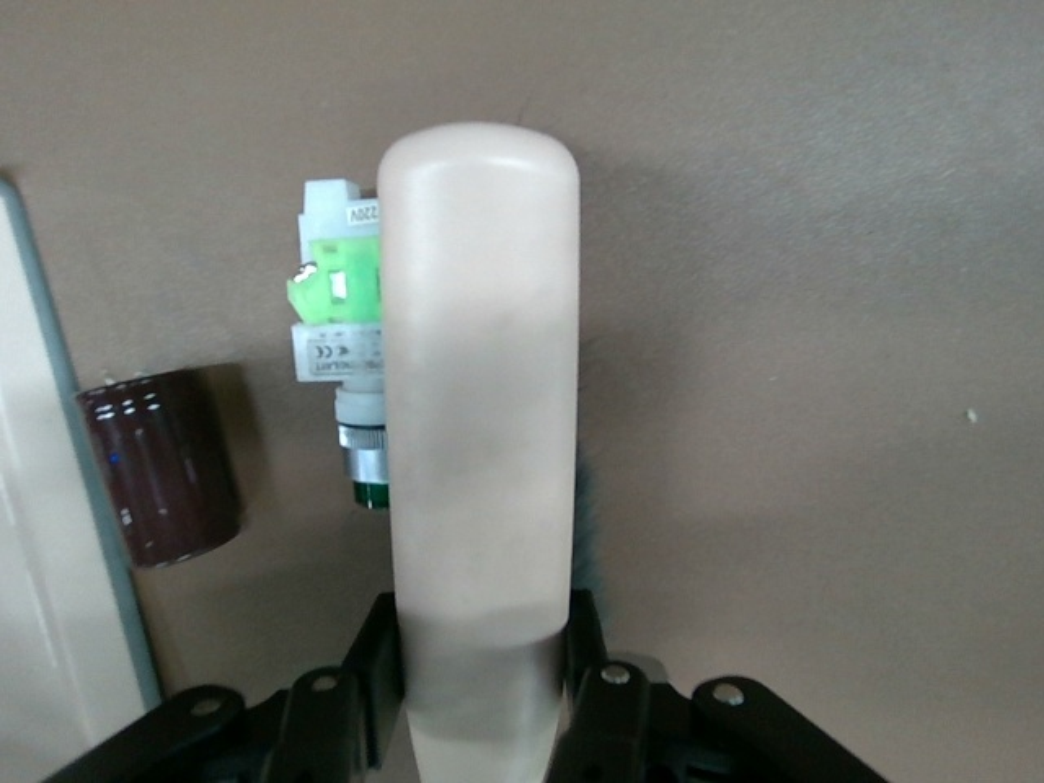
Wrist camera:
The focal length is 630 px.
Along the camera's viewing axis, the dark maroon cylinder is 17.0 centimetres out.
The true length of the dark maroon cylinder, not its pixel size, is 5.1 centimetres.
